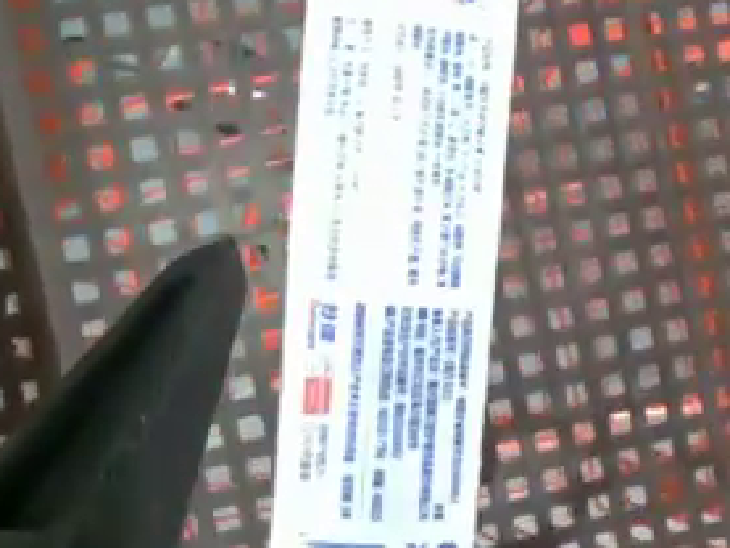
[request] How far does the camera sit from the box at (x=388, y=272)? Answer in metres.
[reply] approximately 0.175 m
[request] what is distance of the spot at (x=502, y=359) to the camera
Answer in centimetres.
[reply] approximately 23.8 cm
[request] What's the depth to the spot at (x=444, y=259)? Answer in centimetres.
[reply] approximately 17.6 cm
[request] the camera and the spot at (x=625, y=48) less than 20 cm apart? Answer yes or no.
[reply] no
